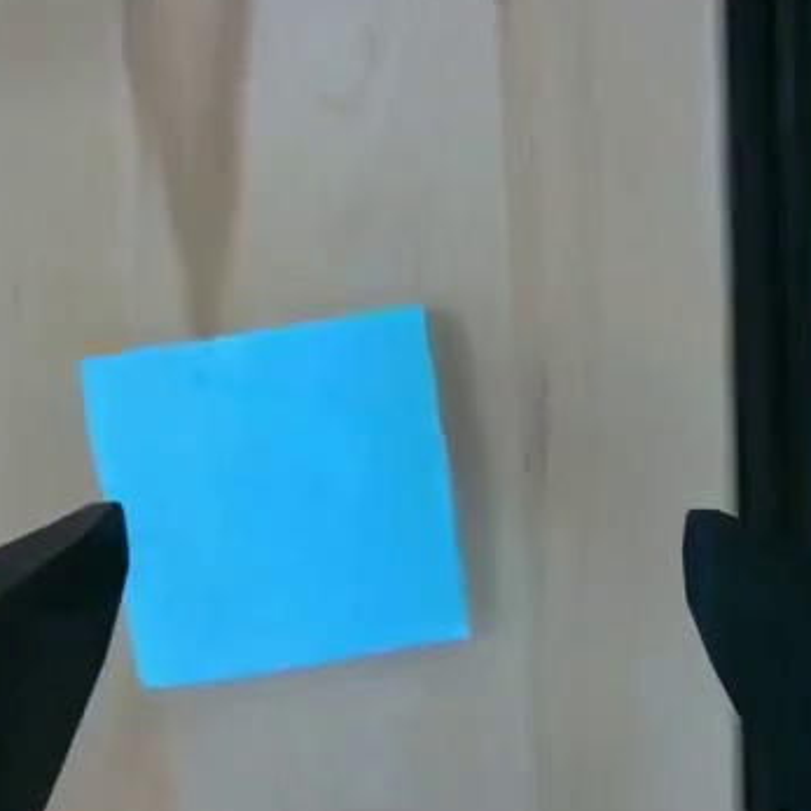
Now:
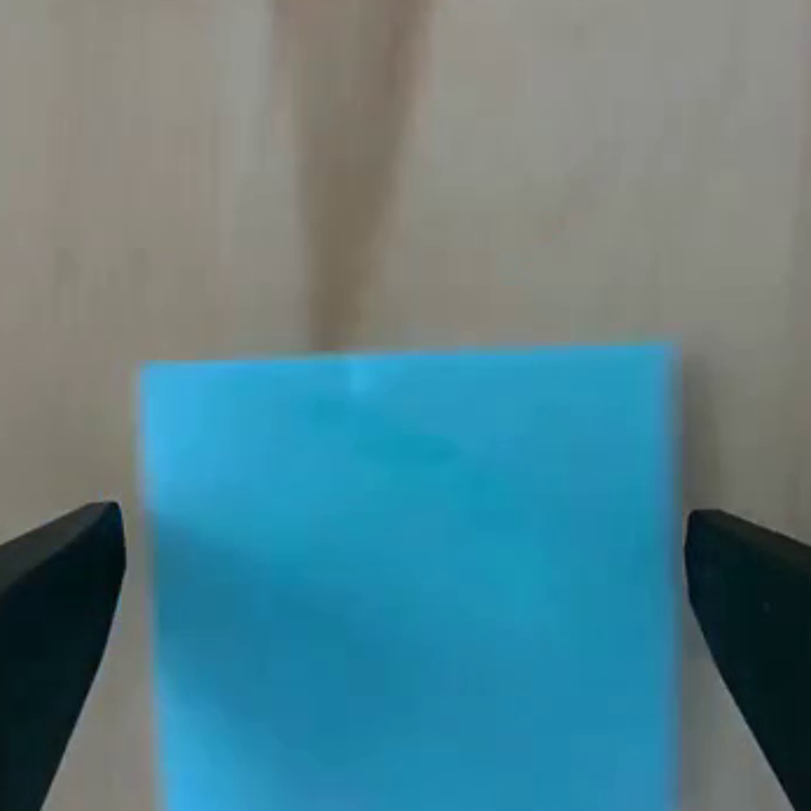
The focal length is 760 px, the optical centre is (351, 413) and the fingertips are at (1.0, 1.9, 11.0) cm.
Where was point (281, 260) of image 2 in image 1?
[163, 279]
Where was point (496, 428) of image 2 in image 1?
[321, 375]
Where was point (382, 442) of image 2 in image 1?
[245, 391]
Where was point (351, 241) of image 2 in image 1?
[210, 261]
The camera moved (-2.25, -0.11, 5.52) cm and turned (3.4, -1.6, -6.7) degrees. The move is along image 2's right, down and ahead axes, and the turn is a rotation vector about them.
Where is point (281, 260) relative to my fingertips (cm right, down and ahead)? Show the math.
Same point in image 1: (163, 279)
Lens distortion: small
Without the rotation = (163, 279) rotated by (-3.4, 1.6, 6.7) degrees = (201, 306)
Disparity in x = 201 − 281 = -80 px
Pixels from centre = 201 − 351 = -150 px
Depth = (focal length × move right − pixels from centre × move ahead) ÷ disparity = (760 × (-2.25) − (-150) × 5.52) ÷ (-80) = (-1710 − (-828)) ÷ (-80) = -882 ÷ (-80) = 11.0 cm
Right of the camera = (x − centre x) × depth ÷ focal length = (281 − 351) × 11.0 ÷ 760 = -1.0 cm
Down from the camera = (y − centre y) × depth ÷ focal length = (260 − 413) × 11.0 ÷ 760 = -2.2 cm
From the fingertips = (right, down, depth) − fingertips = (-1.0, -2.2, 11.0) − (1.0, 1.9, 11.0) = (-2.0, -4.1, 0.0) cm
Between the fingers? no
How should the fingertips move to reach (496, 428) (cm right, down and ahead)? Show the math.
Same point in image 1: (321, 375)
Lens distortion: small
Without the rotation = (321, 375) rotated by (-3.4, 1.6, 6.7) degrees = (344, 418)
Disparity in x = 344 − 496 = -152 px
Pixels from centre = 344 − 351 = -7 px
Depth = (focal length × move right − pixels from centre × move ahead) ÷ disparity = (760 × (-2.25) − (-7) × 5.52) ÷ (-152) = (-1710 − (-38.64)) ÷ (-152) = -1671.36 ÷ (-152) = 11.0 cm
Right of the camera = (x − centre x) × depth ÷ focal length = (496 − 351) × 11.0 ÷ 760 = 2.1 cm
Down from the camera = (y − centre y) × depth ÷ focal length = (428 − 413) × 11.0 ÷ 760 = 0.2 cm
From the fingertips = (right, down, depth) − fingertips = (2.1, 0.2, 11.0) − (1.0, 1.9, 11.0) = (1.1, -1.7, 0.0) cm
Between the fingers? maybe
